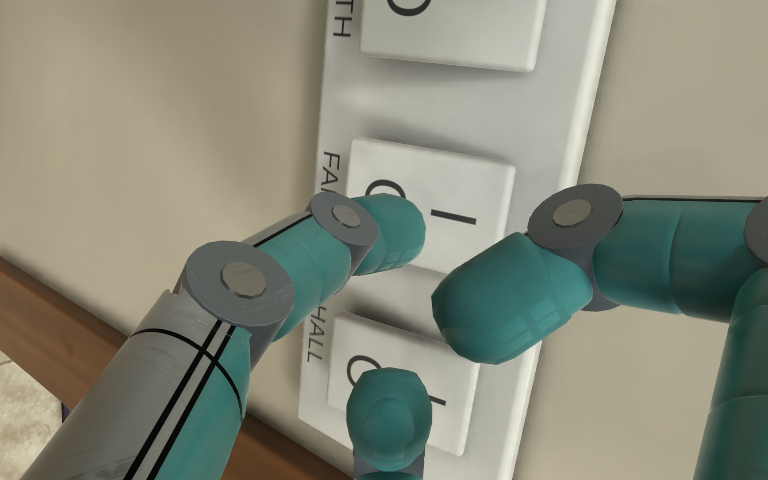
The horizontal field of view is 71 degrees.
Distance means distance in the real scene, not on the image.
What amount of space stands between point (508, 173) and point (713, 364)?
0.234 feet

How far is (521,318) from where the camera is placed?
8.8cm

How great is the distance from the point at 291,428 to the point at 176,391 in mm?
190

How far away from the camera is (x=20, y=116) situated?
0.34 m

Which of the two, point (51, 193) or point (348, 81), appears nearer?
point (348, 81)

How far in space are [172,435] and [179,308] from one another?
0.02 metres

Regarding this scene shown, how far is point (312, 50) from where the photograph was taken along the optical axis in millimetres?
197

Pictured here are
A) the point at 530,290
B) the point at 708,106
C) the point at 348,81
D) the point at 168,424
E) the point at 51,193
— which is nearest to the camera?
the point at 168,424

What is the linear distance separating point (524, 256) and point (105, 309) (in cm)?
30.2

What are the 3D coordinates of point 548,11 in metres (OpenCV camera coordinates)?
(0.042, -0.058, 0.137)

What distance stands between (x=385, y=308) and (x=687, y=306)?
11.6 cm

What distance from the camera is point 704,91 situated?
0.13 m

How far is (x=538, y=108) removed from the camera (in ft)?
0.47

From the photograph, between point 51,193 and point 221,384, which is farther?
point 51,193

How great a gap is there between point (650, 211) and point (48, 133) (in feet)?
1.14

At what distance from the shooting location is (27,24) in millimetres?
316

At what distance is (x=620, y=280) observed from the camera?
83 millimetres

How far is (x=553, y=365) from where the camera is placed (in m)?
0.16

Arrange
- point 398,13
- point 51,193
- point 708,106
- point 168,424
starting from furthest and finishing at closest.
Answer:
point 51,193 > point 398,13 > point 708,106 > point 168,424

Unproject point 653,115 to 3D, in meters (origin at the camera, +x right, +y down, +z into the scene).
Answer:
(0.068, -0.031, 0.137)

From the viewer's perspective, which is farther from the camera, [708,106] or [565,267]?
[708,106]

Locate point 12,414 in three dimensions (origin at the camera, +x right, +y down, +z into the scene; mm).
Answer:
(-810, 380, 1183)

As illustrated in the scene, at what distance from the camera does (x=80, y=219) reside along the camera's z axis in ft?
1.05
